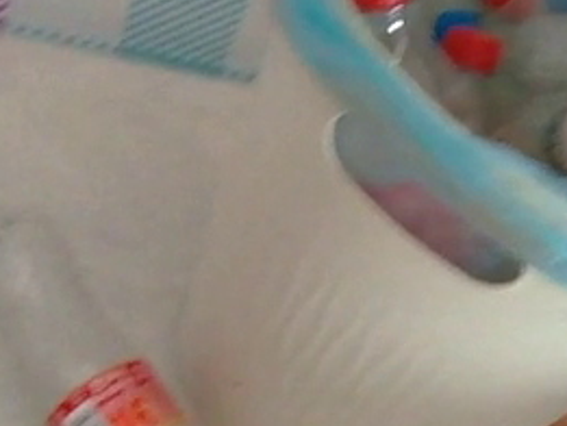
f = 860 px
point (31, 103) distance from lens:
24.7in
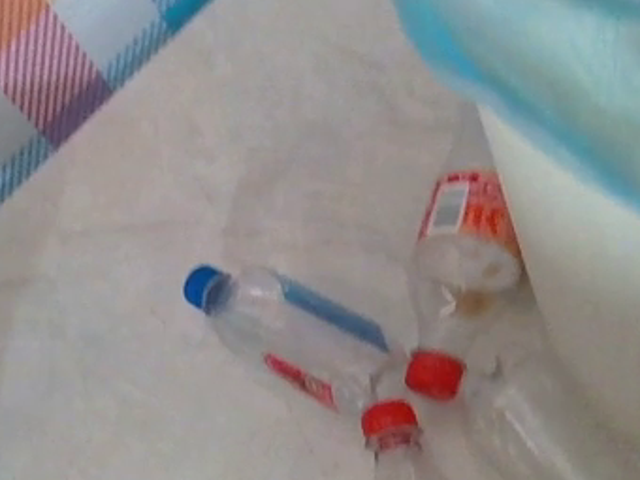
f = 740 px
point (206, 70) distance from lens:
26.7in
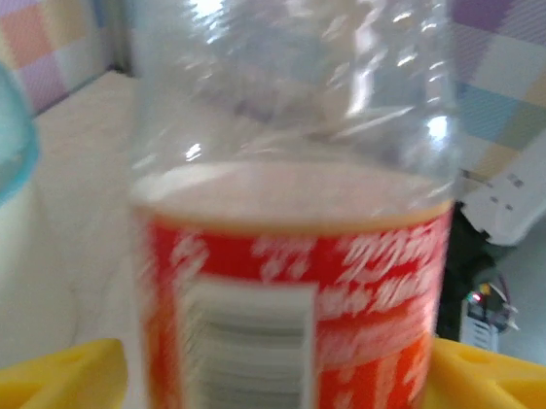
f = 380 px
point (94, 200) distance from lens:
23.2in
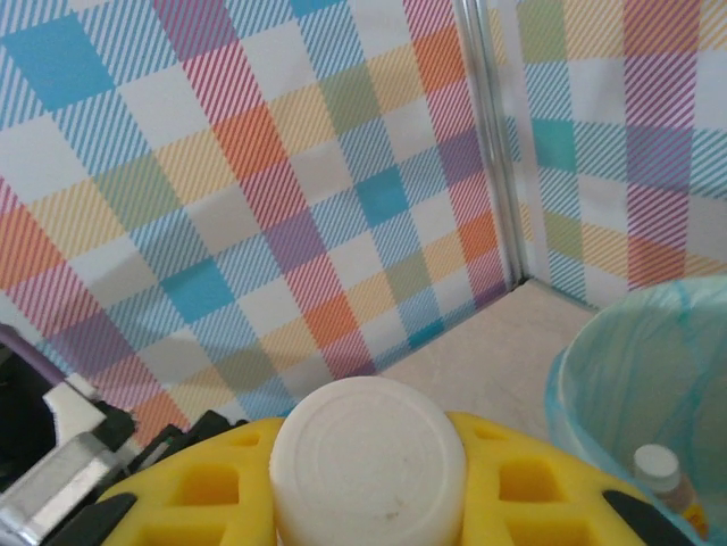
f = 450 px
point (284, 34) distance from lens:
25.0in
